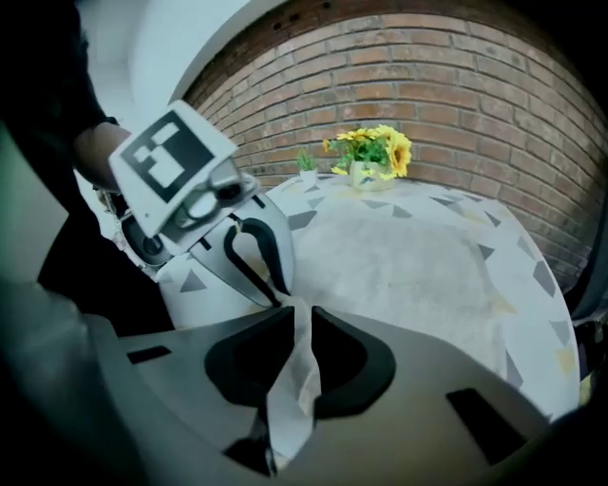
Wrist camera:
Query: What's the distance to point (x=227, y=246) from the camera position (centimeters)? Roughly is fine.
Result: 12 centimeters.
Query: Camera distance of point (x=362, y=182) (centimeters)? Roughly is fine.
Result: 31 centimeters.
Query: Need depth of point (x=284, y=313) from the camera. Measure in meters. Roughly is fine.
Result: 0.09 meters.
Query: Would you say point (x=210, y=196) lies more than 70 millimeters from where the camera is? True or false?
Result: True.
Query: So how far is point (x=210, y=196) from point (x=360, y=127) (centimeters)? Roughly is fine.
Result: 47 centimeters.
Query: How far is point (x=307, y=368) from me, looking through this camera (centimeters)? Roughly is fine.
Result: 10 centimeters.
